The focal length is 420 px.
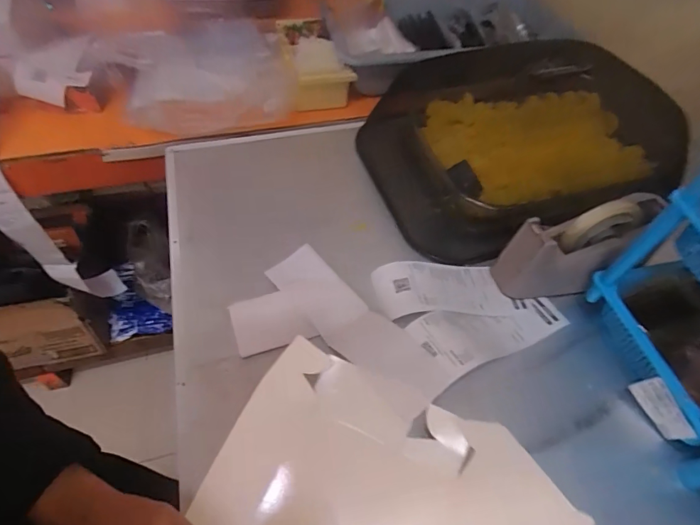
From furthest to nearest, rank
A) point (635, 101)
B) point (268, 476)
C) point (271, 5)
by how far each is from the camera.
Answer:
1. point (271, 5)
2. point (635, 101)
3. point (268, 476)

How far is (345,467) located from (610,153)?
60.8 cm

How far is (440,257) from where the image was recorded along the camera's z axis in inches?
22.76

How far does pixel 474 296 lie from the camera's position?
53.5cm

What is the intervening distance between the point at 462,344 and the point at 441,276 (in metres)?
0.100

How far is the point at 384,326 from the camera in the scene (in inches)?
19.65

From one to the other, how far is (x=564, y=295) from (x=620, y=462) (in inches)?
7.81

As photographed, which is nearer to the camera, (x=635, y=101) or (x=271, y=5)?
(x=635, y=101)

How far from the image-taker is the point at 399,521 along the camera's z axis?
40.3 centimetres

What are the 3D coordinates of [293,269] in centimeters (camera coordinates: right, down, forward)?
(-7.4, 0.9, 54.5)

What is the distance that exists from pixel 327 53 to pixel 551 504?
71.6cm

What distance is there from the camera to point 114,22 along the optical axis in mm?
1034

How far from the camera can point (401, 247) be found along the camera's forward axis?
60.1 centimetres

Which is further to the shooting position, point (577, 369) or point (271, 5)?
point (271, 5)

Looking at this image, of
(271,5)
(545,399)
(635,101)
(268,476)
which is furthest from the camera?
(271,5)

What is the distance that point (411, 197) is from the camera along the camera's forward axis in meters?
0.639

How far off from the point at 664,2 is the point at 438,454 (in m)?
0.909

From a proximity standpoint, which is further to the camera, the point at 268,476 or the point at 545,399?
the point at 545,399

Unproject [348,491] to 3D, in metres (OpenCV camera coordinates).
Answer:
(-0.002, 0.226, 0.421)

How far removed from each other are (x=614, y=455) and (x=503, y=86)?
0.582 meters

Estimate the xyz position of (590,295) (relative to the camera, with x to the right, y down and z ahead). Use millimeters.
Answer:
(293, 40, 529)

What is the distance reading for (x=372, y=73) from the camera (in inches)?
30.42

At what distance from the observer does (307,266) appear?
0.547m
